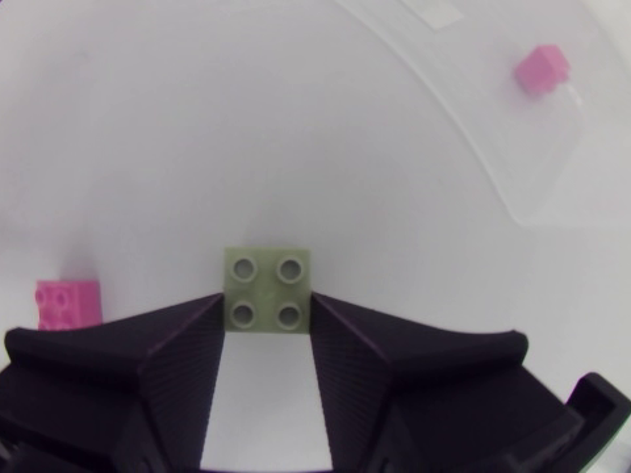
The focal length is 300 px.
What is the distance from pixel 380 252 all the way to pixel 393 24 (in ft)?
0.442

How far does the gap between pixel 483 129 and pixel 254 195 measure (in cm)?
12.8

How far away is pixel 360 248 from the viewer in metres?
0.129

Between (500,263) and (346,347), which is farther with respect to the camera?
(500,263)

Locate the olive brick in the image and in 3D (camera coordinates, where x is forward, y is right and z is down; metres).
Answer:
(268,284), at (0.096, -0.015, 0.016)

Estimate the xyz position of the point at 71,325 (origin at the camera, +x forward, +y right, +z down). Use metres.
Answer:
(0.098, -0.108, 0.043)

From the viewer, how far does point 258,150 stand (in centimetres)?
13.0

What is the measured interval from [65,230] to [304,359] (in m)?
0.140

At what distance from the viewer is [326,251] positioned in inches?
5.03

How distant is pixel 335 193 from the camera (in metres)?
0.130

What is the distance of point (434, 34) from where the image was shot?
14.4 cm

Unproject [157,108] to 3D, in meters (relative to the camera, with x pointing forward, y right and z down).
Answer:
(0.128, -0.080, -0.066)

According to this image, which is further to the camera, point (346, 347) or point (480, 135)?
point (480, 135)

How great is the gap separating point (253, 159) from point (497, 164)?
129 mm

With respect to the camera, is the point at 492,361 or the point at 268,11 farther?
the point at 268,11

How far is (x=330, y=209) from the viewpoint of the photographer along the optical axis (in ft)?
0.425

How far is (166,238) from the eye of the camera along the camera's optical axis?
0.123m

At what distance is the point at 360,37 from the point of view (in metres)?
0.139
